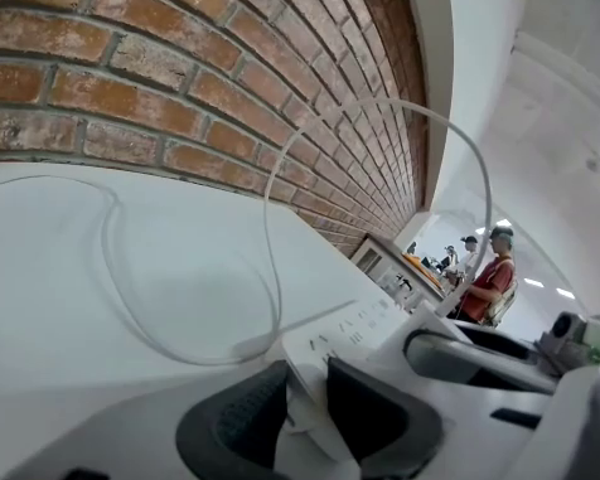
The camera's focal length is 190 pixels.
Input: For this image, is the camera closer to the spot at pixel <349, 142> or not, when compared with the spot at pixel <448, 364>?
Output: no
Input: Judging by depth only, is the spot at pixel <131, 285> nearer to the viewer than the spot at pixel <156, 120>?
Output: yes
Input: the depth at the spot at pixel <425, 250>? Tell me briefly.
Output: 325.1 cm or so.
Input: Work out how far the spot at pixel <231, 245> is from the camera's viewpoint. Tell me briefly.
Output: Maybe 23.3 cm.
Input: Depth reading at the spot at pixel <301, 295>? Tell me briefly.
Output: 22.0 cm, roughly.
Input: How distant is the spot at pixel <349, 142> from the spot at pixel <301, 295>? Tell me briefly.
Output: It's about 54.1 cm.
